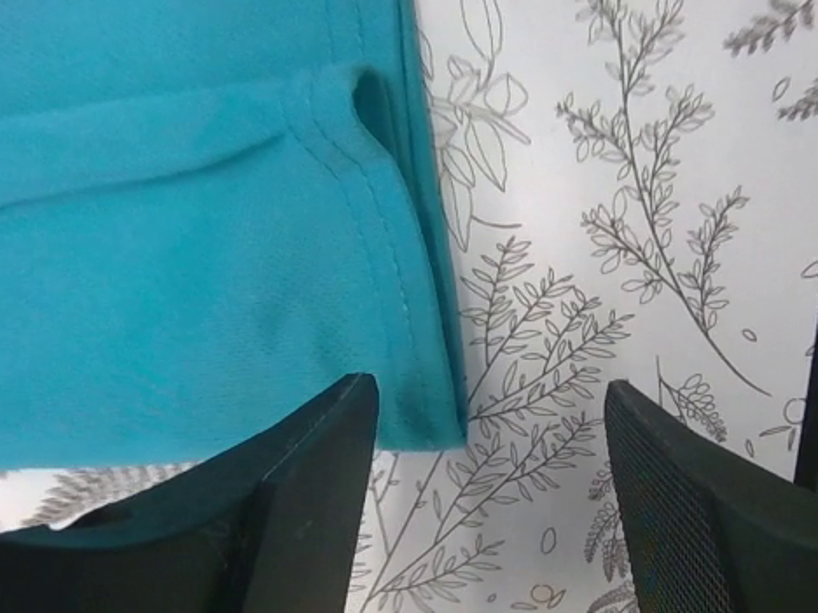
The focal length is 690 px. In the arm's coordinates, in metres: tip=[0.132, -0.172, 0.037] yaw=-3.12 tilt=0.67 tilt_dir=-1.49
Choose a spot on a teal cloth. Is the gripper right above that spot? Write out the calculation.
Teal cloth: pixel (196, 233)
Spot straight below the gripper: (491, 360)
Offset right in the image ≈ -0.072 m
Offset up in the image ≈ 0.033 m
Image right, in the arm's axes = (cos(yaw), sin(yaw)) = (cos(-3.12), sin(-3.12)) = (-1.000, -0.022)
Image up, in the arm's axes = (-sin(yaw), cos(yaw)) = (0.022, -1.000)
Move = offset right × image right + offset up × image up = -0.072 × (-1.000, -0.022) + 0.033 × (0.022, -1.000) = (0.073, -0.031) m
Goal = tip + move = (0.132, -0.172) + (0.073, -0.031) = (0.205, -0.203) m
Length of the move = √(0.073² + (-0.031)²) = 0.079 m
Lined up (within 0.02 m)? 0.079 ≥ 0.02, so no
